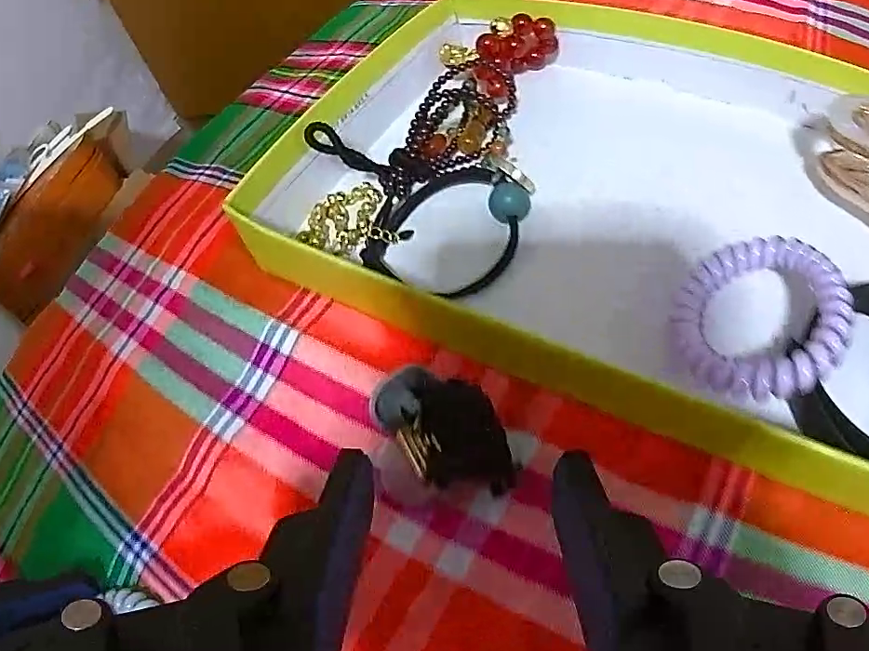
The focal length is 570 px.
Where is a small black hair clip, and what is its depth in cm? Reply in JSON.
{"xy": [452, 426], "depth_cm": 13.8}
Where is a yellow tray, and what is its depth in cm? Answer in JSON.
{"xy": [741, 438], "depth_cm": 11.5}
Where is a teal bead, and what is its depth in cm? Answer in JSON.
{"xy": [510, 202], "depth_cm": 17.6}
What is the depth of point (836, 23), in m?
0.225
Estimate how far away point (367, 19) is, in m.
0.299
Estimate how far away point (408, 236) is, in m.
0.191
